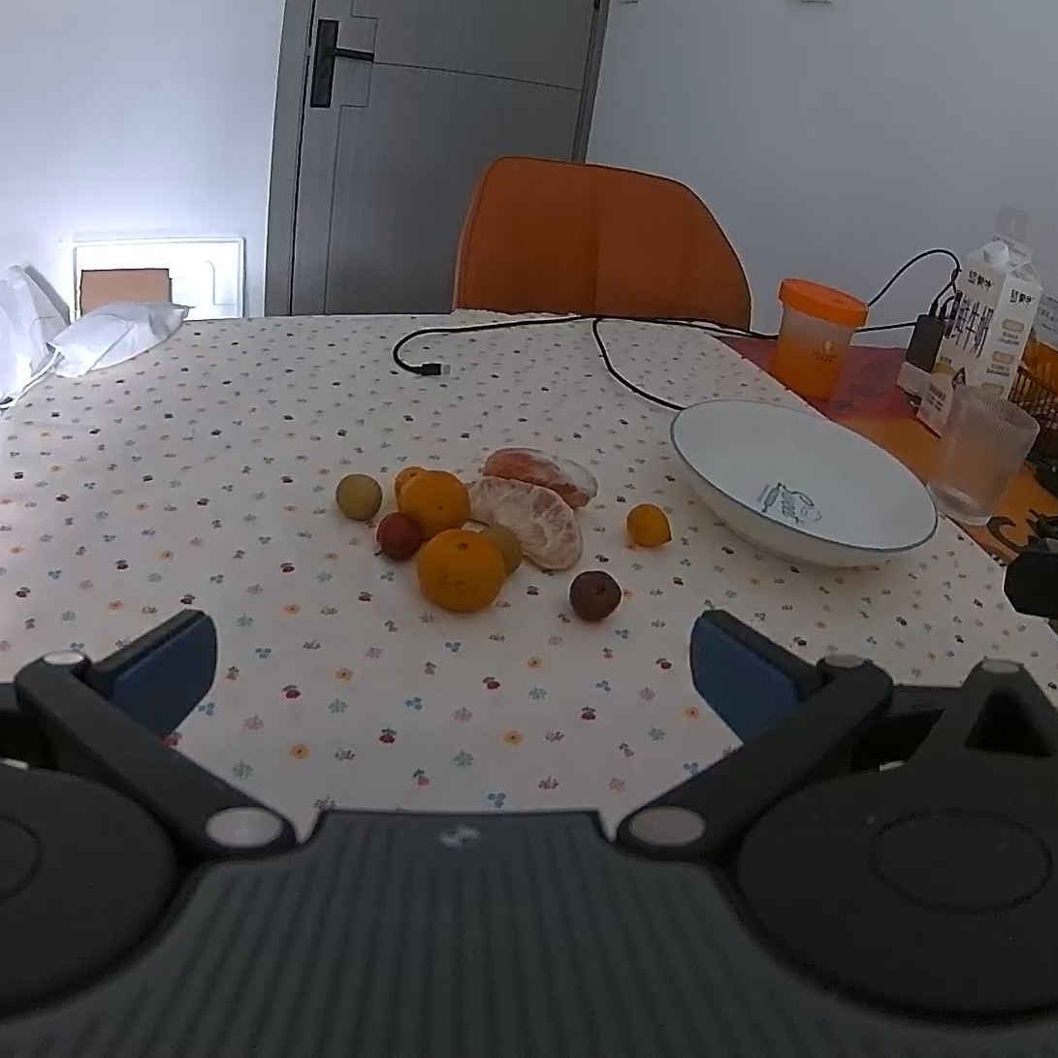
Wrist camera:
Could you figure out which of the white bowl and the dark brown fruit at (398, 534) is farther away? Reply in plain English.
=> The white bowl, by depth.
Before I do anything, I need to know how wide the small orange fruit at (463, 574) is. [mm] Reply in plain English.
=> Just about 42 mm.
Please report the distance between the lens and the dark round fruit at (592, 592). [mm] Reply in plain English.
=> I'd estimate 349 mm.
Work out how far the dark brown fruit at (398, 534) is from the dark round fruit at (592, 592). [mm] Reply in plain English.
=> roughly 104 mm
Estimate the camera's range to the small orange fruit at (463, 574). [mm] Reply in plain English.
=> 340 mm from the camera.
